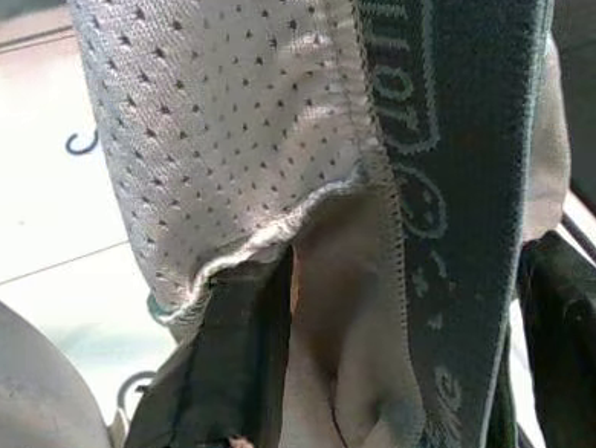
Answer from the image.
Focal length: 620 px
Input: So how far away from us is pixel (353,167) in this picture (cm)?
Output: Close to 9.0cm.
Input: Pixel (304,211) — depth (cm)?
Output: Roughly 9.3cm from the viewpoint.
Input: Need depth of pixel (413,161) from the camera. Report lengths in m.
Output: The depth is 0.078m.
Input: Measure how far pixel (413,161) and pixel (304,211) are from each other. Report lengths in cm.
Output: Approximately 2.1cm.
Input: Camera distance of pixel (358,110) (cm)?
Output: I'd say 8.3cm.
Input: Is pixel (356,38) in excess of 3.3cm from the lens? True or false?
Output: True
